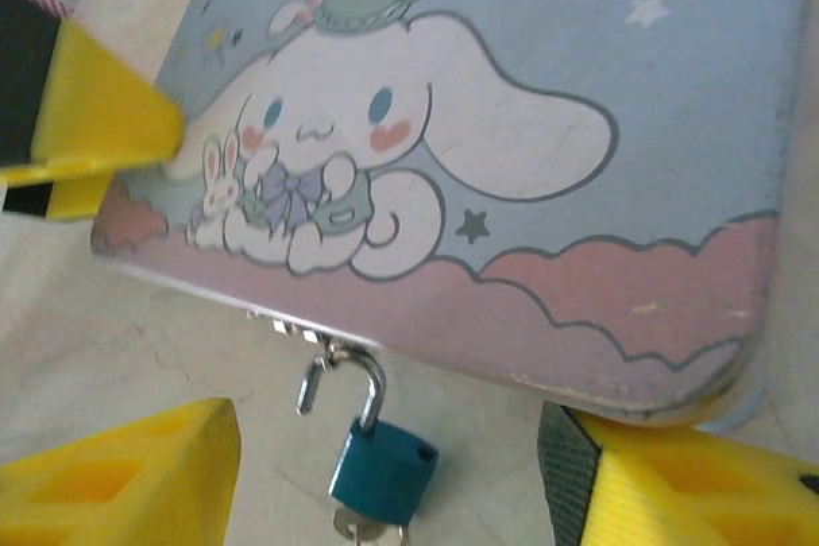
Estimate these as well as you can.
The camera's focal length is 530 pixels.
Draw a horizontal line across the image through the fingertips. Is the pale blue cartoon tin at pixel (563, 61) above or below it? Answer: The pale blue cartoon tin at pixel (563, 61) appears above the fingertips in the image.
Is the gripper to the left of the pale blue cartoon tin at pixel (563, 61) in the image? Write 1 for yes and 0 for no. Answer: 1
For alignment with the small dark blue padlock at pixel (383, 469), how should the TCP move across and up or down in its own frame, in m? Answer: Shift 0.001 m to the left and 0.044 m down.
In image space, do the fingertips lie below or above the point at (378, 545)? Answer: The fingertips appear above the point at (378, 545) in the picture.
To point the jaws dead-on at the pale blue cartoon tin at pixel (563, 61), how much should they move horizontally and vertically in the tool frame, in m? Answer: Aligning the claw with the pale blue cartoon tin at pixel (563, 61) in the gripper's frame takes 0.028 m to the right and 0.058 m up.
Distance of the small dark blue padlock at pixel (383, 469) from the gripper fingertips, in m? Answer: 0.052 m from the fingertips.
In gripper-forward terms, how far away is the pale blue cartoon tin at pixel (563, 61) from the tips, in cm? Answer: About 2.0 cm, forward only.
